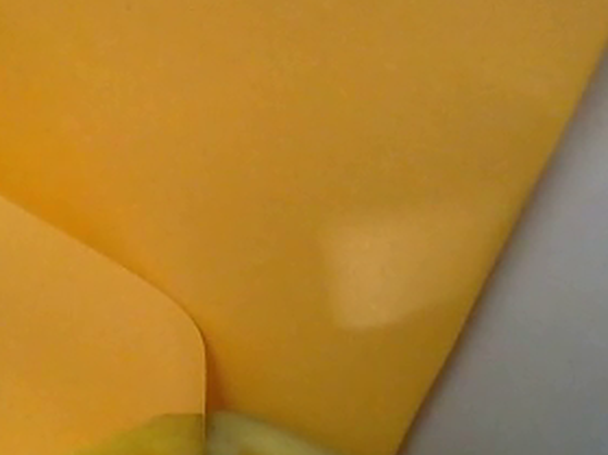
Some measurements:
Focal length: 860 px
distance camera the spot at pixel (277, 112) The depth is 3.6 in.
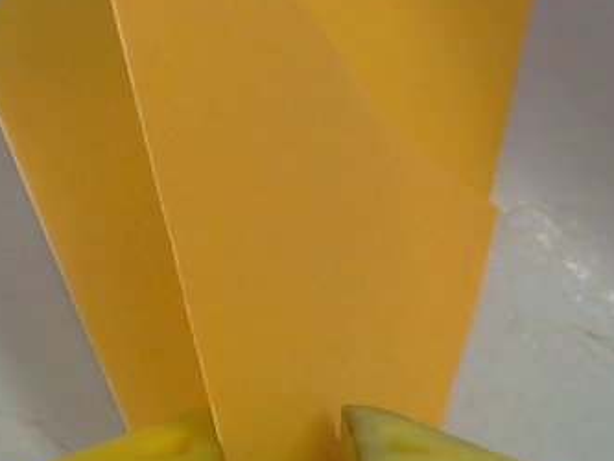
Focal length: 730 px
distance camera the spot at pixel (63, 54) The depth is 5.1 in.
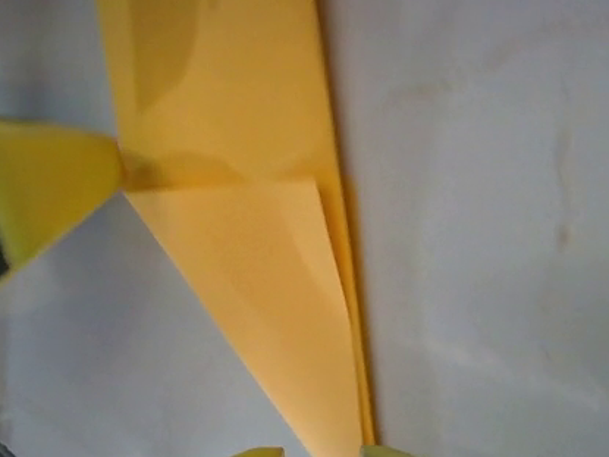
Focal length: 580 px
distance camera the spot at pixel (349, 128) The depth is 5.1 in.
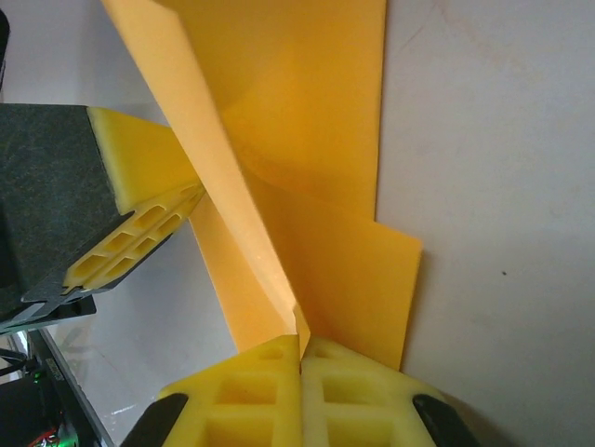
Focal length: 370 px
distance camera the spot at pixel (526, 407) The depth is 2.6 in.
